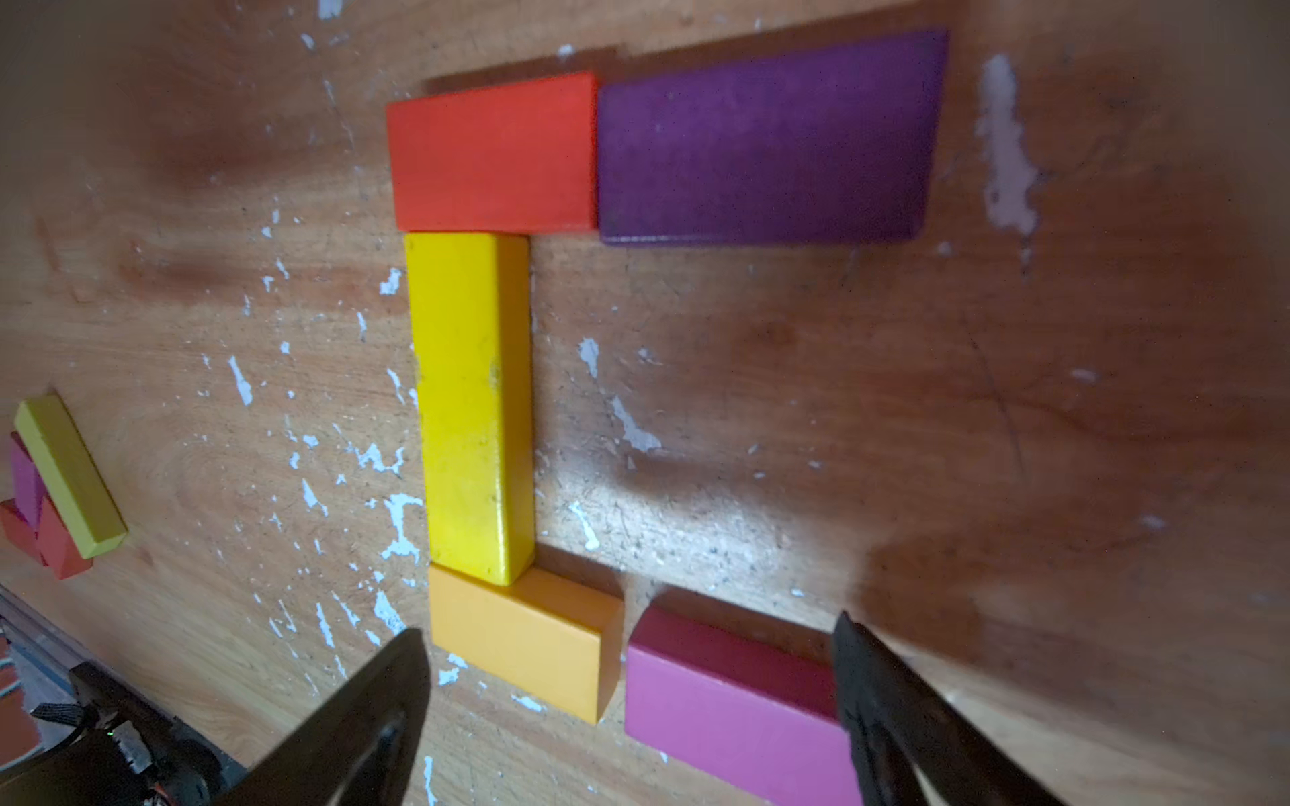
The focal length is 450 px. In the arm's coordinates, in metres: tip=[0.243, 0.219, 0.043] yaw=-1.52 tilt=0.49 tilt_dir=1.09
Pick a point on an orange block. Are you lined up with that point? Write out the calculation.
Orange block: pixel (519, 634)
Going straight down, the gripper lands at: (679, 574)
Gap right in the image ≈ -0.041 m
Gap up in the image ≈ -0.020 m
Image right, in the arm's axes = (cos(yaw), sin(yaw)) = (cos(-1.52), sin(-1.52)) = (0.051, -0.999)
Image up, in the arm's axes = (-sin(yaw), cos(yaw)) = (0.999, 0.051)
Move = gap right × image right + gap up × image up = -0.041 × (0.051, -0.999) + (-0.020) × (0.999, 0.051) = (-0.022, 0.040) m
New position = tip + move = (0.243, 0.219) + (-0.022, 0.040) = (0.221, 0.259) m
Length of the move = √((-0.022)² + 0.040²) = 0.046 m
Lined up (within 0.02 m)? 0.046 ≥ 0.02, so no
